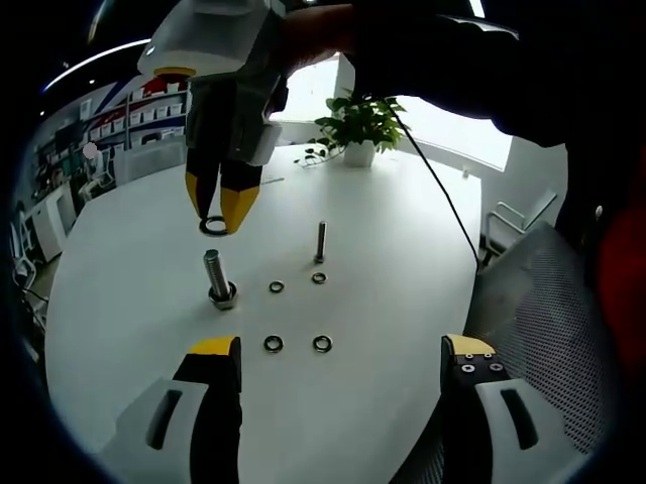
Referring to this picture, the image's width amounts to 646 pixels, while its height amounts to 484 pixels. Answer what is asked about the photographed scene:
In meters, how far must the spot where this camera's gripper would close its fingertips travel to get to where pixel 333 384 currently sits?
0.074

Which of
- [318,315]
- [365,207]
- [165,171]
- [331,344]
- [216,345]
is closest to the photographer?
[216,345]

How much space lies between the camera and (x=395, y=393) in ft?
0.500

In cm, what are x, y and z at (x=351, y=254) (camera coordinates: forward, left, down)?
(32.7, -2.9, 1.1)

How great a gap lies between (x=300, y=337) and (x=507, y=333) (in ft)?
0.770

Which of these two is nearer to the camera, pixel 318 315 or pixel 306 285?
pixel 318 315

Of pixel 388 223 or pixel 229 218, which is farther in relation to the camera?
pixel 388 223

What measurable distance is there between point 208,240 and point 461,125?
99.50 inches

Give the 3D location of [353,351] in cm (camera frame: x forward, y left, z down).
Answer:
(19.0, -2.0, 10.1)

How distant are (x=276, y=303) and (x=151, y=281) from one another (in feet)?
0.618

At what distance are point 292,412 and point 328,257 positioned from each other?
0.719 ft

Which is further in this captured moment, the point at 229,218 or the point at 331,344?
the point at 331,344

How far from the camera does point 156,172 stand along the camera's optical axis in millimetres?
696

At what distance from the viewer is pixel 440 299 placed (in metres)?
0.259

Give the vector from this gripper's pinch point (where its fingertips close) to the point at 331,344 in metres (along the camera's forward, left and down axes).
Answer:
(0.079, 0.005, 0.036)

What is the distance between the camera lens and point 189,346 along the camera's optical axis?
6.32 inches

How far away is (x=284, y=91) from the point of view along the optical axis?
0.374 ft

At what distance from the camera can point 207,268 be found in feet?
0.618

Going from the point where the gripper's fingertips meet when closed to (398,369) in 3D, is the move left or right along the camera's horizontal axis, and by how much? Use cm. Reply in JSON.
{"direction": "right", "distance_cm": 5.9}

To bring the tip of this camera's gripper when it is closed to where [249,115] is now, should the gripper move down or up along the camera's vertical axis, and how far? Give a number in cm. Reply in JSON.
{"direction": "up", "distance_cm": 14.2}

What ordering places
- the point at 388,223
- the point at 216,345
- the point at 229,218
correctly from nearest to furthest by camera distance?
the point at 216,345
the point at 229,218
the point at 388,223

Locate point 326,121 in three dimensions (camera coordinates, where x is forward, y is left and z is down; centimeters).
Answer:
(77.0, 2.6, -51.4)

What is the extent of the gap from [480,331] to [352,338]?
17.2 cm

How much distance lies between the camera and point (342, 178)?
27.25 inches

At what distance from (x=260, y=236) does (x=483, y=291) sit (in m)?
0.373

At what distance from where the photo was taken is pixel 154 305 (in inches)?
7.40

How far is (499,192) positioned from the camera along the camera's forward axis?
1797 millimetres
